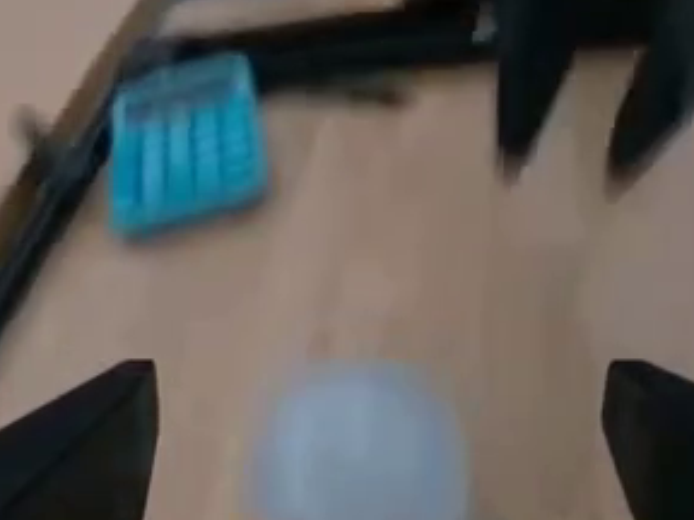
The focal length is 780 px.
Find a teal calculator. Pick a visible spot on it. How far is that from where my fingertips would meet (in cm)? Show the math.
Where the fingertips would meet: at (384, 395), depth: about 11.0 cm
Teal calculator: at (186, 157), depth: about 51.4 cm
Ahead = object depth - fingertip depth = 51.4 - 11.0 = 40.4 cm
Right of the fingertips: about -9.3 cm
Down from the fingertips: about -8.6 cm
Total distance = sqrt(ahead^2 + right^2 + down^2) = sqrt(40.4^2 + (-9.3)^2 + (-8.6)^2) = 42.3 cm
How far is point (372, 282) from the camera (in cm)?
42.8
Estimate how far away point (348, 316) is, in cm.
41.5
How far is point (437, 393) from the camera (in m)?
0.366
